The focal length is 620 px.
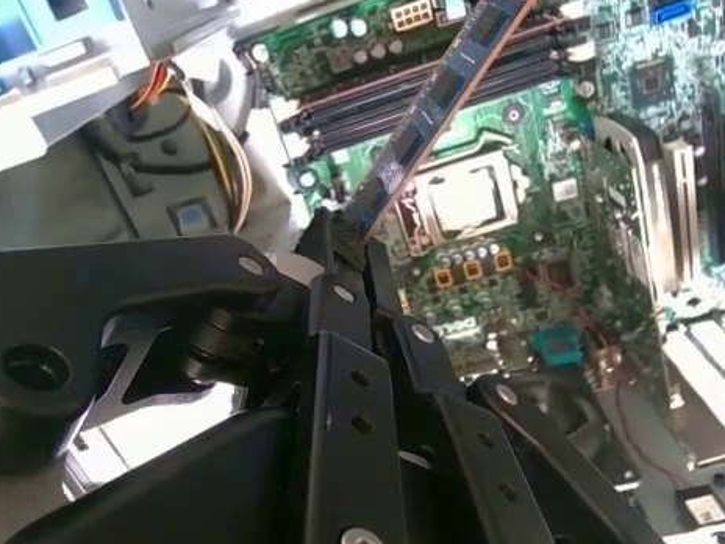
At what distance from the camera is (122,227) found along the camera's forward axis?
36.6 cm

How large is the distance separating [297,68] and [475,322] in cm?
19.2

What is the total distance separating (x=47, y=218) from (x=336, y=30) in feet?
0.55

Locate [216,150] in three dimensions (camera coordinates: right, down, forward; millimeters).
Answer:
(-82, -68, 344)

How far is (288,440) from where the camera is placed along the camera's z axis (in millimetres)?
81

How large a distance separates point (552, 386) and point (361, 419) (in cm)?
28.5

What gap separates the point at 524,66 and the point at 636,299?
0.445 feet

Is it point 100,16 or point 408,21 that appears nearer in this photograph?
point 100,16

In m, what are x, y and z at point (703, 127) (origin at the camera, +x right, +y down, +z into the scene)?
(0.185, -0.078, 0.346)

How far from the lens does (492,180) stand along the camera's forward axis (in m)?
0.35

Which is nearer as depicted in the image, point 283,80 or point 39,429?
point 39,429

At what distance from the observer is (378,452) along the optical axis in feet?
0.26

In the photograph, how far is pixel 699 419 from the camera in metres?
0.34

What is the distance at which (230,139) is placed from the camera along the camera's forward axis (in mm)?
343

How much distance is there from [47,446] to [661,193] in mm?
288

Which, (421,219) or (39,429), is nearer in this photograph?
(39,429)

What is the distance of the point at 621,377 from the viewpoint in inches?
14.77

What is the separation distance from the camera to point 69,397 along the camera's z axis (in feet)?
0.21

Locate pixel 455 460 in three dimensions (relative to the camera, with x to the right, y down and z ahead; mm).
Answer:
(13, 26, 85)

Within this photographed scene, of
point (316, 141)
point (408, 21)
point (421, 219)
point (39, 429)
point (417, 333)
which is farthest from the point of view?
point (421, 219)

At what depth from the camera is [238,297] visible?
10.3 centimetres

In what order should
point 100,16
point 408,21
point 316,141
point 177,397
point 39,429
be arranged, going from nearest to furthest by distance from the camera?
1. point 39,429
2. point 177,397
3. point 100,16
4. point 408,21
5. point 316,141
